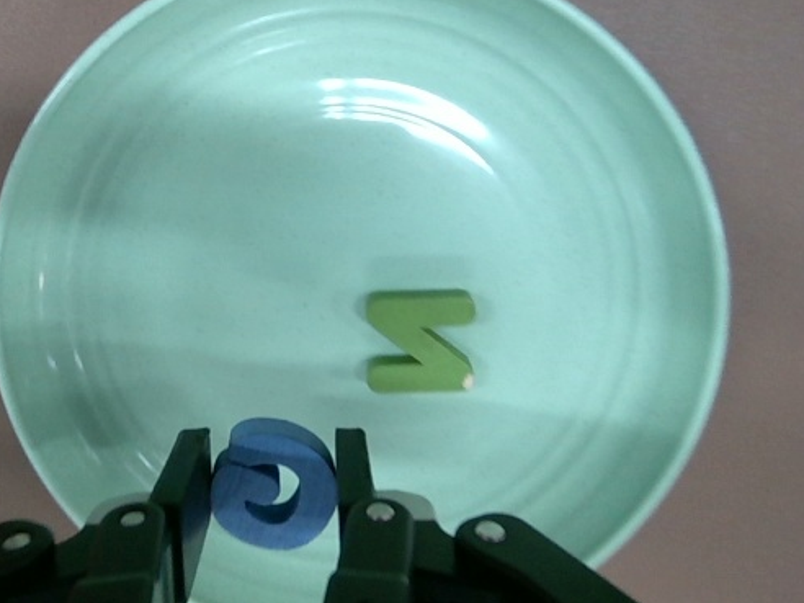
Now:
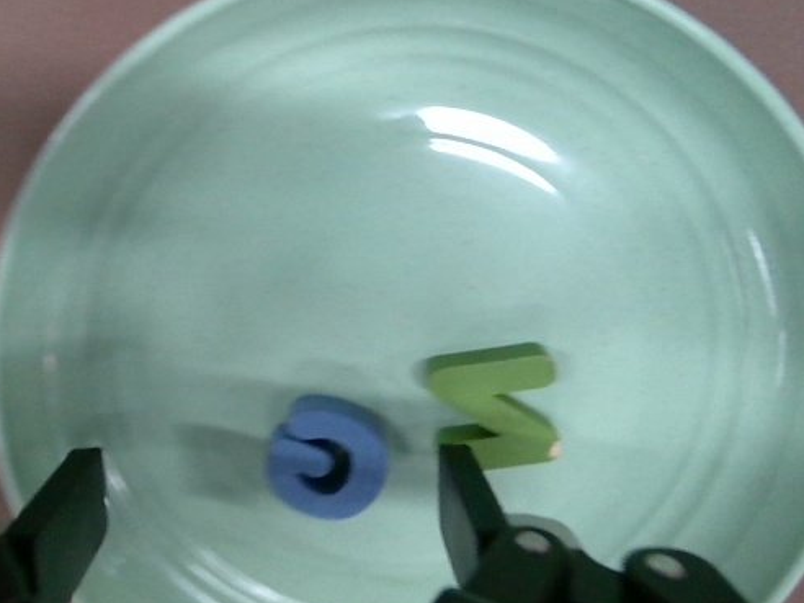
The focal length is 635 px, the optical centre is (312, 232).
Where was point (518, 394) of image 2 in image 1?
[442, 329]
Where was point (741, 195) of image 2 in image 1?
[624, 150]
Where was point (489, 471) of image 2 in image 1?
[424, 398]
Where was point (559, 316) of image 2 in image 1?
[478, 260]
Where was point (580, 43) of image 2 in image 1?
[481, 23]
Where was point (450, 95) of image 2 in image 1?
[376, 71]
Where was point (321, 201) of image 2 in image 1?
[270, 165]
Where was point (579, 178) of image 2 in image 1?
[490, 140]
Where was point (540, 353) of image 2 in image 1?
[462, 296]
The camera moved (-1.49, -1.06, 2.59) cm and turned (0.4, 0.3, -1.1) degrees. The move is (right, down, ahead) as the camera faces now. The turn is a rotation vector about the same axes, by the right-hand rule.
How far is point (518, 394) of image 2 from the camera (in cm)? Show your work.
Same point in image 1: (442, 329)
Lens distortion: small
Corrected for the turn = (442, 329) rotated by (-0.4, -0.3, 1.1) degrees = (437, 336)
Shift in x = 437 - 518 = -81 px
Pixels from centre = 437 - 312 = 125 px
Depth = (focal length * move right - pixels from centre * move ahead) / shift = (635 * (-1.49) - 125 * 2.59) / (-81) = (-946.15 - 323.75) / (-81) = -1269.9 / (-81) = 15.7 cm
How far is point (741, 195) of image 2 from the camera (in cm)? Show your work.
Same point in image 1: (624, 150)
Lens distortion: small
Corrected for the turn = (624, 150) rotated by (-0.4, -0.3, 1.1) degrees = (621, 161)
Shift in x = 621 - 741 = -120 px
Pixels from centre = 621 - 312 = 309 px
Depth = (focal length * move right - pixels from centre * move ahead) / shift = (635 * (-1.49) - 309 * 2.59) / (-120) = (-946.15 - 800.31) / (-120) = -1746.46 / (-120) = 14.6 cm
